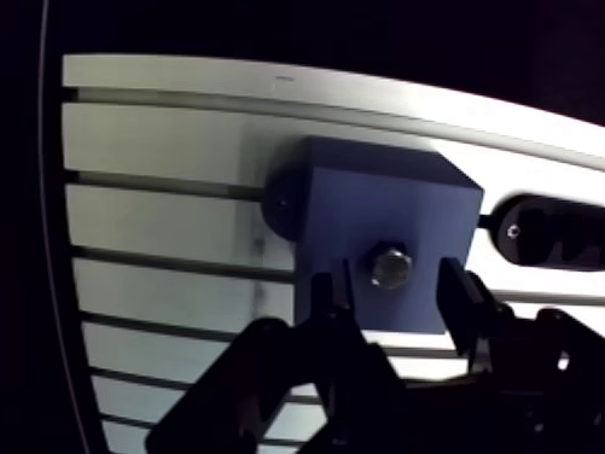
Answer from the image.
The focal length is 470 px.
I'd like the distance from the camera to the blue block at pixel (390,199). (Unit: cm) 18.8 cm
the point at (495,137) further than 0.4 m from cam no
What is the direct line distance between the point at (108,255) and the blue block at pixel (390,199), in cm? 18.9 cm
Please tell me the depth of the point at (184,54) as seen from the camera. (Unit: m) 0.232 m
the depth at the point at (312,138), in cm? 24.0 cm
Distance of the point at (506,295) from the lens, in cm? 29.5 cm
